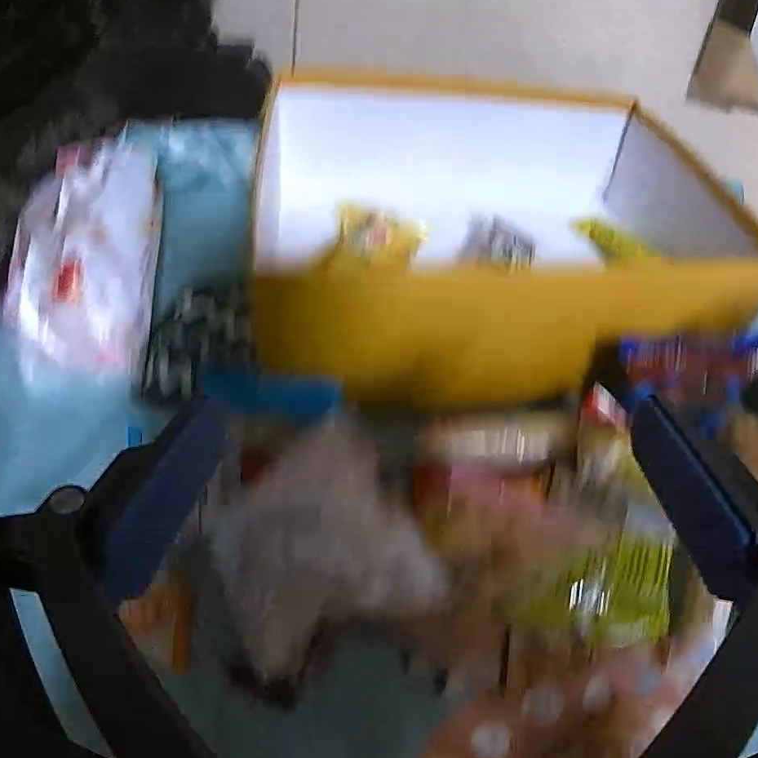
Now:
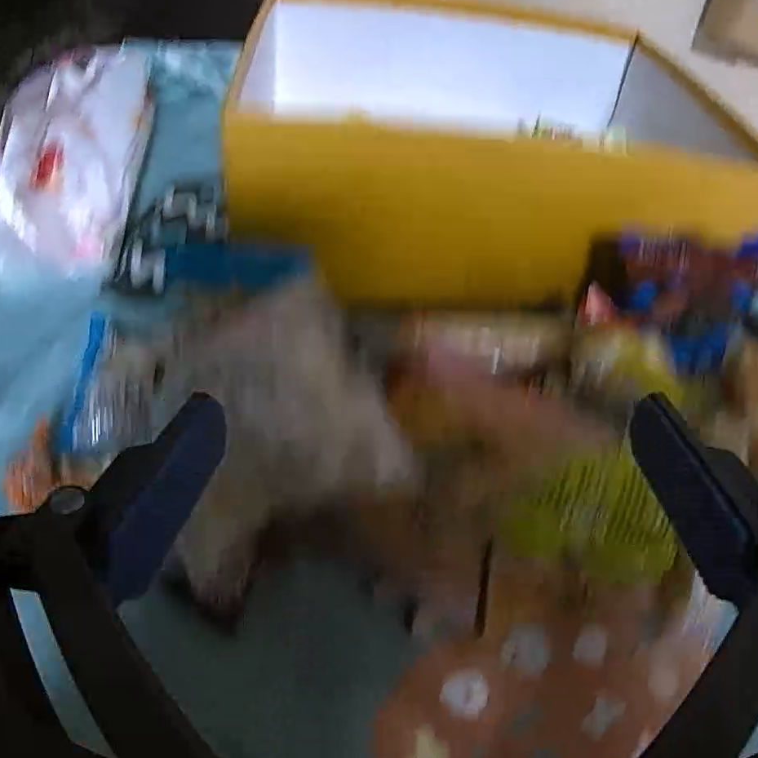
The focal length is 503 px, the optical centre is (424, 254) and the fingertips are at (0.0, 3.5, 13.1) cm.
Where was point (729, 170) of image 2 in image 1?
[723, 266]
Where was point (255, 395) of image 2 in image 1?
[305, 534]
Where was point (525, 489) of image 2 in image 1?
[538, 580]
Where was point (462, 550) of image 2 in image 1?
[485, 633]
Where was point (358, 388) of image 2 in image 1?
[393, 520]
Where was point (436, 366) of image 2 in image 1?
[457, 483]
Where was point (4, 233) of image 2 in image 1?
[31, 346]
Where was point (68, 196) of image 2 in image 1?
[91, 308]
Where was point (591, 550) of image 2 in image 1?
[596, 622]
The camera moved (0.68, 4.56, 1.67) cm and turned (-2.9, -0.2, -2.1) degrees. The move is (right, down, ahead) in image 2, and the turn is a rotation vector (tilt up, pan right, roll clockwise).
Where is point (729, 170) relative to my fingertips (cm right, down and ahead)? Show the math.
Match in image 1: (723, 266)
Lens distortion: too large to triangulate
Depth by eye: about 22.7 cm
Right of the camera: about 16.1 cm
Down from the camera: about -4.4 cm
Offset = (right, down, depth) - fingertips = (16.1, -4.4, 22.7) - (0.0, 3.5, 13.1) = (16.1, -7.9, 9.6) cm
If I closed now, would that point be between the fingertips? no
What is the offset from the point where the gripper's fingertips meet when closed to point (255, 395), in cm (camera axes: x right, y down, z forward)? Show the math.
Match in image 1: (305, 534)
Lens distortion: too large to triangulate
Depth by eye: about 13.7 cm
Right of the camera: about -4.9 cm
Down from the camera: about 4.1 cm
Offset = (right, down, depth) - fingertips = (-4.9, 4.1, 13.7) - (0.0, 3.5, 13.1) = (-4.9, 0.6, 0.6) cm
If I closed now, would that point be between the fingertips? maybe
